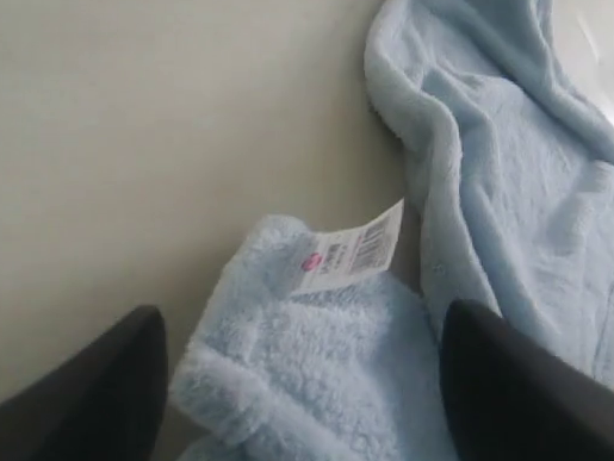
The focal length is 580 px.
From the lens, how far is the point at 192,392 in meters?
0.145

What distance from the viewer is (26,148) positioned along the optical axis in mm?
186

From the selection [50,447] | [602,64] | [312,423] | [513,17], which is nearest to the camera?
[50,447]

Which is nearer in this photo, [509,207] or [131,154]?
[131,154]

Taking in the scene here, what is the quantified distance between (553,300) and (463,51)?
0.196m

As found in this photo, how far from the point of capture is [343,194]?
28.4cm

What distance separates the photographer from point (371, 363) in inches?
7.98

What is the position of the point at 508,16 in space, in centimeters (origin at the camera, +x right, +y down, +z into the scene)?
(15.2, -16.2, 44.2)

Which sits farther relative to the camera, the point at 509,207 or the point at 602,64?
the point at 602,64

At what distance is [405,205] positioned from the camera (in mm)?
314

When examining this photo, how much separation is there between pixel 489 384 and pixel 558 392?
1.6 centimetres

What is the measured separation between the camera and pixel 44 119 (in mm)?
194

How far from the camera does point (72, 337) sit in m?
0.176

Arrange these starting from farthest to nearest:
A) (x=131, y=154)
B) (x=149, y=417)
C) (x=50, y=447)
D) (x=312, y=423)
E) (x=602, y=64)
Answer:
(x=602, y=64) > (x=131, y=154) > (x=312, y=423) > (x=149, y=417) > (x=50, y=447)

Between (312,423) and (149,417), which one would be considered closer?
(149,417)

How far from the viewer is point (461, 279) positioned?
0.246m

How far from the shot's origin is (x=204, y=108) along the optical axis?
243 millimetres

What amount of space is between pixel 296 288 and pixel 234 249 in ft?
0.138

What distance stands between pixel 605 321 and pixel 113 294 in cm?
37.0

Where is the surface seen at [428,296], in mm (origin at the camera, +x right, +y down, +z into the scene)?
(55, 30, 266)

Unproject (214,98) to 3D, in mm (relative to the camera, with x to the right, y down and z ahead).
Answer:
(-40, -56, 249)

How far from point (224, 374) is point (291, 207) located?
11.7 centimetres

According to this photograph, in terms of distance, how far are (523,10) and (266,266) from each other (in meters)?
0.346
